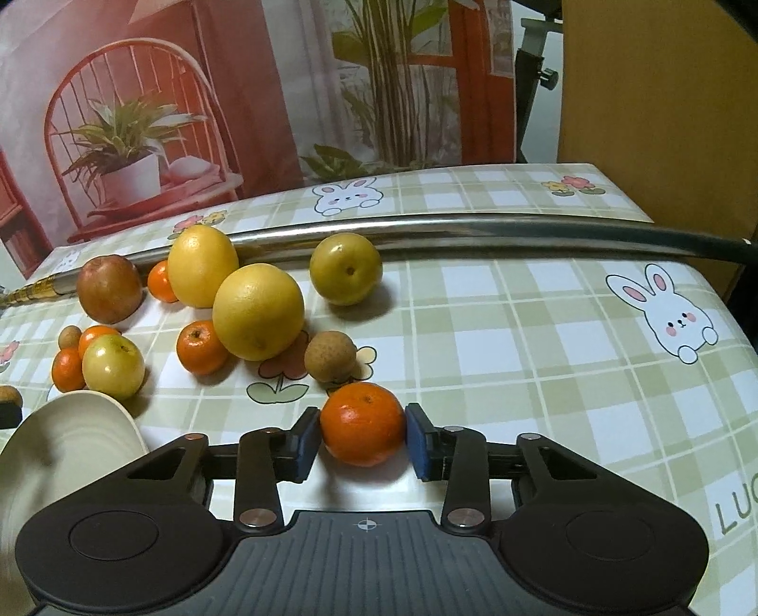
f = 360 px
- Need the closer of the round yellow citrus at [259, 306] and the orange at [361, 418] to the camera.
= orange
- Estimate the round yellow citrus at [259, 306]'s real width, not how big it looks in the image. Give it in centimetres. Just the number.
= 5.6
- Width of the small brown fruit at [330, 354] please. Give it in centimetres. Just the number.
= 2.8
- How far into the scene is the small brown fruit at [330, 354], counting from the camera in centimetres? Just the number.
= 18.6
